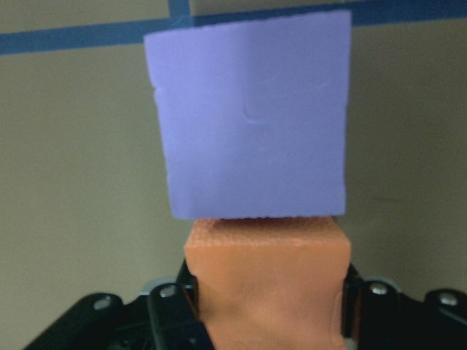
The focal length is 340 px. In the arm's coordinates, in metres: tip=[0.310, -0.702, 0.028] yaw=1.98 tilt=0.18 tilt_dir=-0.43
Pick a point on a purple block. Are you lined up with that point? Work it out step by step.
Purple block: pixel (252, 92)
Where the gripper would land: (264, 256)
Offset right in the image ≈ -0.001 m
Offset up in the image ≈ 0.078 m
Image right, in the arm's axes = (cos(yaw), sin(yaw)) = (cos(1.98), sin(1.98)) = (-0.398, 0.917)
Image up, in the arm's axes = (-sin(yaw), cos(yaw)) = (-0.917, -0.398)
Move = offset right * image right + offset up * image up = -0.001 * (-0.398, 0.917) + 0.078 * (-0.917, -0.398) = (-0.071, -0.032) m
Goal = tip + move = (0.310, -0.702) + (-0.071, -0.032) = (0.239, -0.734) m
Distance to move = sqrt((-0.071)^2 + (-0.032)^2) = 0.078 m
Lined up (within 0.02 m)? 0.078 >= 0.02, so no
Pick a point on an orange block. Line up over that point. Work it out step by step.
Orange block: pixel (270, 275)
Where the gripper would land: (264, 256)
Offset right in the image ≈ 0.005 m
Offset up in the image ≈ 0.014 m (as if seen from straight overhead; perspective puts the point's pixel below the landing spot)
Image right, in the arm's axes = (cos(yaw), sin(yaw)) = (cos(1.98), sin(1.98)) = (-0.398, 0.917)
Image up, in the arm's axes = (-sin(yaw), cos(yaw)) = (-0.917, -0.398)
Move = offset right * image right + offset up * image up = 0.005 * (-0.398, 0.917) + 0.014 * (-0.917, -0.398) = (-0.015, -0.001) m
Goal = tip + move = (0.310, -0.702) + (-0.015, -0.001) = (0.295, -0.703) m
Distance to move = sqrt((-0.015)^2 + (-0.001)^2) = 0.015 m
Lined up before the move (within 0.02 m)? 0.015 < 0.02, so yes
